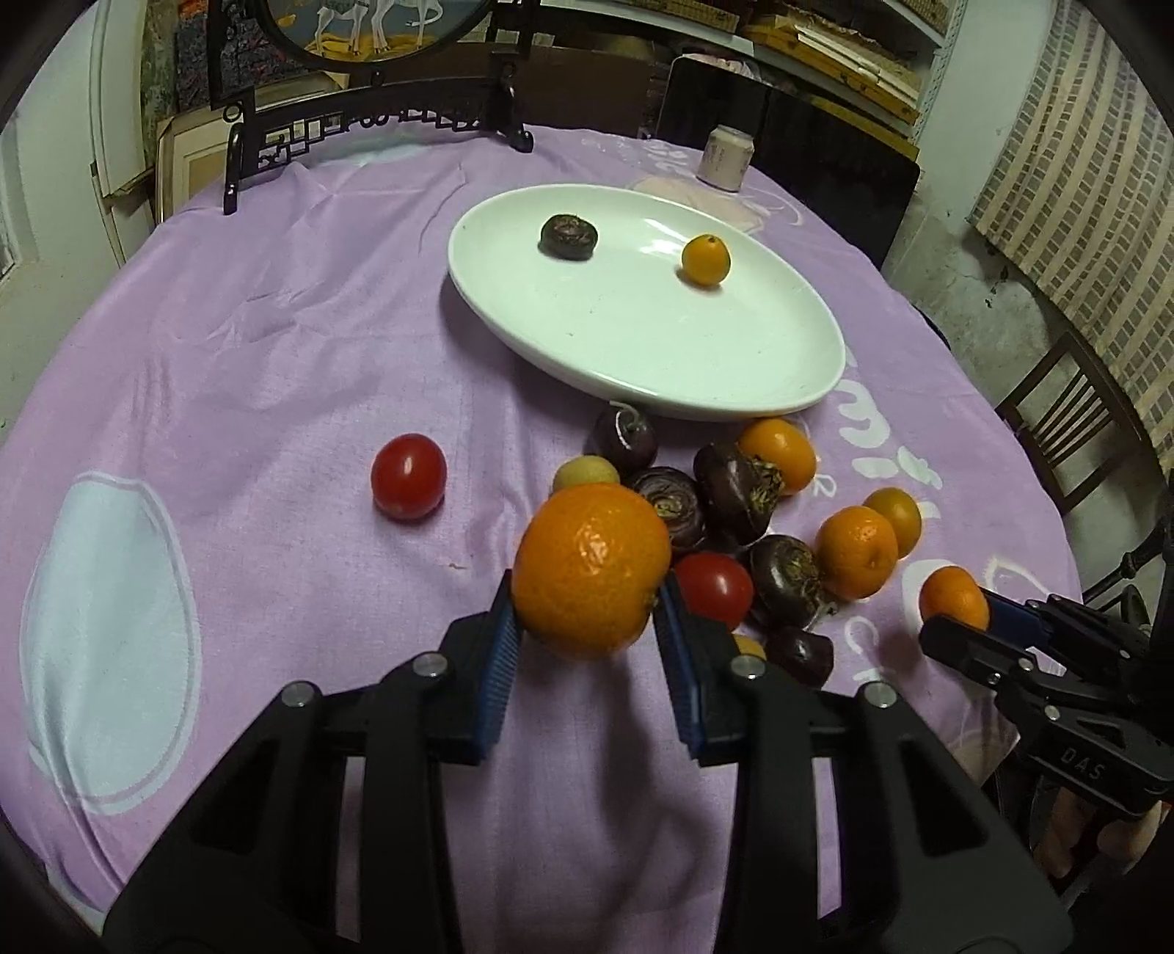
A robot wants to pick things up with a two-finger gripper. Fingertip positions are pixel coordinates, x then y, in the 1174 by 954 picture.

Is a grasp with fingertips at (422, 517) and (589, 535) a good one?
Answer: No

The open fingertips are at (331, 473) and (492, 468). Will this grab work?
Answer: Yes

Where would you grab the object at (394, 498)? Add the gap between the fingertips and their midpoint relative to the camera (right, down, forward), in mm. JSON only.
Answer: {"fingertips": [[347, 501], [473, 473]], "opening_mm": 50, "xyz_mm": [-67, 8, 161]}

